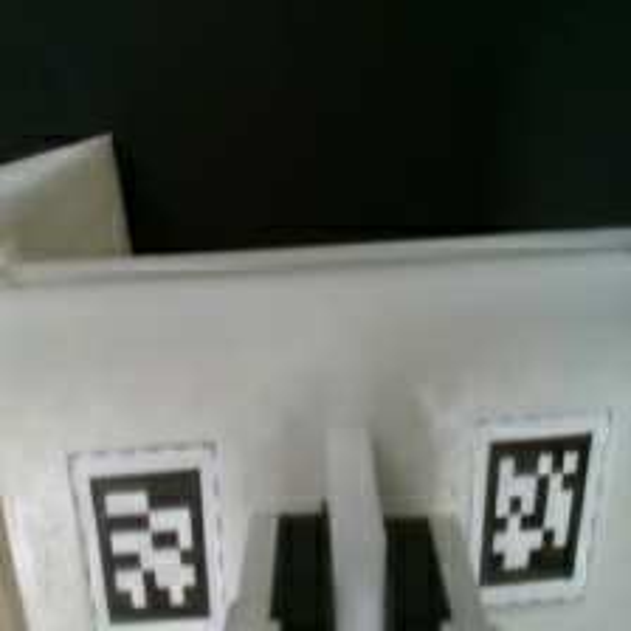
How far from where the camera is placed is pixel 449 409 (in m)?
0.107

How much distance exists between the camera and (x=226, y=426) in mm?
106

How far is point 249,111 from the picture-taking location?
0.415 ft

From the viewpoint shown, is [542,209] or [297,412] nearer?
[297,412]

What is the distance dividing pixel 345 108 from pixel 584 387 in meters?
0.073

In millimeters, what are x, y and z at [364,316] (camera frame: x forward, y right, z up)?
(101, 10, -1)

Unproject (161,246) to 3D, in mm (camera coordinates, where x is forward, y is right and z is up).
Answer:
(134, -48, 11)

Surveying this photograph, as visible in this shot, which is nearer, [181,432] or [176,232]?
[181,432]

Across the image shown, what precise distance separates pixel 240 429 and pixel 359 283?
0.113 feet

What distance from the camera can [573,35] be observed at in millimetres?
124

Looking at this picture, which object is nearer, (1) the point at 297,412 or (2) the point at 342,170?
(1) the point at 297,412

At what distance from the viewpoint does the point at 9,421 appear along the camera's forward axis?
0.340ft

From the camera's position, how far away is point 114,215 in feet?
0.414

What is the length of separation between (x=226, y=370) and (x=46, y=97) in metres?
0.072

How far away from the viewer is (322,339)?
102mm

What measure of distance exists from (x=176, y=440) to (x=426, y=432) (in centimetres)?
6.0

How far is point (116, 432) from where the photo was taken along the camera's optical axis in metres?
0.105

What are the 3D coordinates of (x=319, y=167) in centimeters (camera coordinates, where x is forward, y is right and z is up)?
(13.0, 0.0, 2.3)

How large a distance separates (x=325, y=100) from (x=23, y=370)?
84 millimetres

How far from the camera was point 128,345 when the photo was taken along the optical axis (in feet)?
0.332

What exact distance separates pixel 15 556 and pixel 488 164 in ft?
0.457
